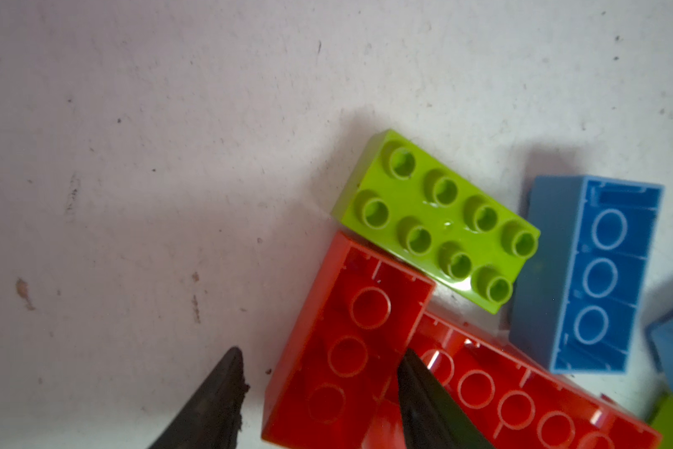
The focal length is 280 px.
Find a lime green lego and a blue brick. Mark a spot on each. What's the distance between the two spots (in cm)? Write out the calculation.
Lime green lego: pixel (407, 203), depth ≈ 8.9 cm
Blue brick: pixel (580, 281), depth ≈ 9.8 cm
Difference in the image plane ≈ 6.8 cm
Depth difference = 9.8 - 8.9 = 0.9 cm
Total distance = sqrt(difference in the image plane^2 + depth difference^2) = sqrt(6.8^2 + 0.9^2) = 6.9 cm
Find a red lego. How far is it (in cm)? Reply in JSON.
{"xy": [363, 309], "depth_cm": 8.9}
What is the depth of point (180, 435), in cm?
6.1
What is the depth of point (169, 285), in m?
0.10
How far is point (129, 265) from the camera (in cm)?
9.9
